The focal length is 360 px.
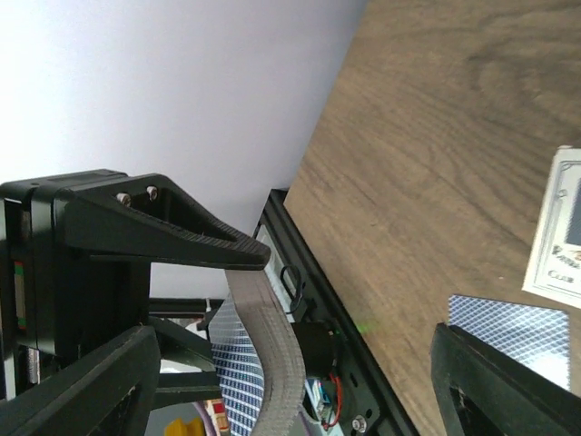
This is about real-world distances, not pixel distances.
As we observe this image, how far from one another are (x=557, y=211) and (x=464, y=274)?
90 millimetres

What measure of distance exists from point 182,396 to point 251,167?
475 millimetres

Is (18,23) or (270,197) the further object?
(270,197)

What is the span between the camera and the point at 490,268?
10.50 inches

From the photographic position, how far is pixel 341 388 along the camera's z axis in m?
0.39

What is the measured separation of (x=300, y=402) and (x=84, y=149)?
1.640ft

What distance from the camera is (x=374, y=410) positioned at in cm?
34.0

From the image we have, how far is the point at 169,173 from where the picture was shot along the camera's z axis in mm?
559

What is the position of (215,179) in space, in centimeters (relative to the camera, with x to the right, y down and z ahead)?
(-12.2, -6.4, 59.1)

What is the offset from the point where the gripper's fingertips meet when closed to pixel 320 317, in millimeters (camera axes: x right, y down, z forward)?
(38, 88, 342)

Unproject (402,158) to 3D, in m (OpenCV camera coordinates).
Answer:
(0.117, -0.061, 0.362)

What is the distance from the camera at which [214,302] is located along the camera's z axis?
749 millimetres

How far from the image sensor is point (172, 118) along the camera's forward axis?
20.14 inches

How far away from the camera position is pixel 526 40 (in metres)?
0.26

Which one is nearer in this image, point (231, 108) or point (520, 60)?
point (520, 60)

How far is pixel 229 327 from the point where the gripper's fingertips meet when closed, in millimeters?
60

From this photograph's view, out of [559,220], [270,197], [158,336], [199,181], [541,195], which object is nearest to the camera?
[158,336]

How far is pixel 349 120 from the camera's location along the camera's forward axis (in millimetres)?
453

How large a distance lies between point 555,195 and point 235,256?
8.00 inches

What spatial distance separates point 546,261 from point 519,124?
0.348 ft

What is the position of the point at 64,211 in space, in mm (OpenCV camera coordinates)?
(-82, -2, 128)

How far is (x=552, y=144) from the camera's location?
0.24m

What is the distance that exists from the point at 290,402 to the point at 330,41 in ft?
1.69

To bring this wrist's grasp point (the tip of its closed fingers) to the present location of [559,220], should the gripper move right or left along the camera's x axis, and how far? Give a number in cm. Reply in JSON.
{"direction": "right", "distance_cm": 16.3}

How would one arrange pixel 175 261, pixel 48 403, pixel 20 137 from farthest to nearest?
pixel 20 137 → pixel 175 261 → pixel 48 403

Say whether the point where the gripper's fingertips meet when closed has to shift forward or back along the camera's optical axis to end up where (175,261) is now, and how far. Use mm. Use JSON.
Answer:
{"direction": "forward", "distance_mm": 43}

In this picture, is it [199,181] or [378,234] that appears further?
[199,181]
